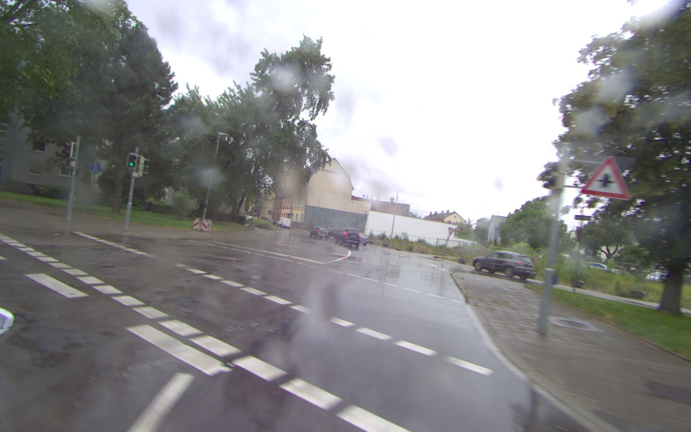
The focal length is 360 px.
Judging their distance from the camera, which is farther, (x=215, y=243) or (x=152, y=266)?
(x=215, y=243)

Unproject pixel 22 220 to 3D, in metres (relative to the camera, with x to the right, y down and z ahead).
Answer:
(-12.25, -0.21, 13.43)

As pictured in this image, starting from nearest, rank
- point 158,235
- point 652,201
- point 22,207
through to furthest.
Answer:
point 652,201 < point 158,235 < point 22,207

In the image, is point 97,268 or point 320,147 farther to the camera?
point 320,147

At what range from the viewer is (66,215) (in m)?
17.5

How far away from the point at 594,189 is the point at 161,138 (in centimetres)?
2083

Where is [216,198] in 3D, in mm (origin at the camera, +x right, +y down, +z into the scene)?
(-12130, -2425, 32949)

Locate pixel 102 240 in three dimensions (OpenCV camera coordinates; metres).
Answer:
(-7.98, 0.46, 11.60)

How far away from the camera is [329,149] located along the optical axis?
39.8 m

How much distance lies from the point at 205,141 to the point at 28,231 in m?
24.8

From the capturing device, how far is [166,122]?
2069 cm

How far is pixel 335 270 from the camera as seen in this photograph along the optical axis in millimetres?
11982

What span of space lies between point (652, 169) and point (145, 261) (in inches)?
537

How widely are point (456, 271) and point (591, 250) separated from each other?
217ft

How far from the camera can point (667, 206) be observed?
11.1 meters

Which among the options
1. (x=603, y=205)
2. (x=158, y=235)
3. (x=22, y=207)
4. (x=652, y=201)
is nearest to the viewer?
(x=603, y=205)

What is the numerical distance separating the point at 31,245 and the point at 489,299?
1201cm

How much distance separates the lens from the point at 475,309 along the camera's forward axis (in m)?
8.56

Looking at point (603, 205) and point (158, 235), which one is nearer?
point (603, 205)

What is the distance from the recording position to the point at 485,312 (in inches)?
322

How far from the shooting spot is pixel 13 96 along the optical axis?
16.1 meters

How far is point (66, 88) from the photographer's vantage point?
18.2 metres

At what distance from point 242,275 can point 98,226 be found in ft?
35.2
